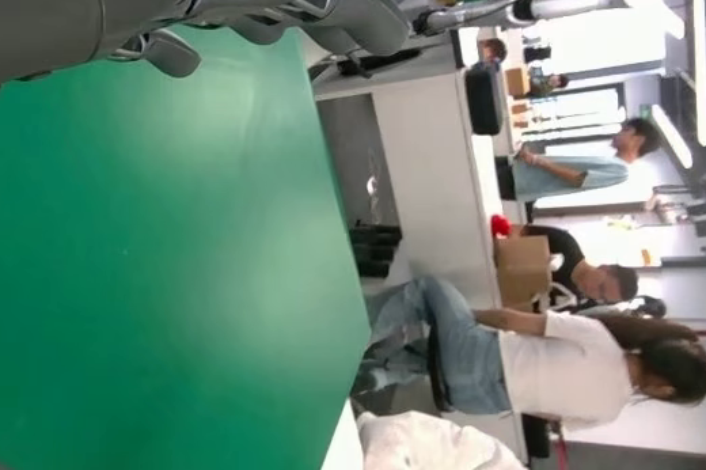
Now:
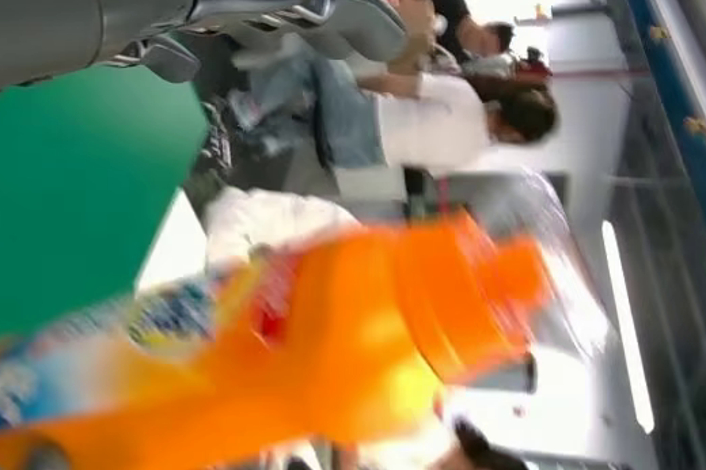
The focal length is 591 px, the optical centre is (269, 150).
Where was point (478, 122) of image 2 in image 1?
[619, 369]
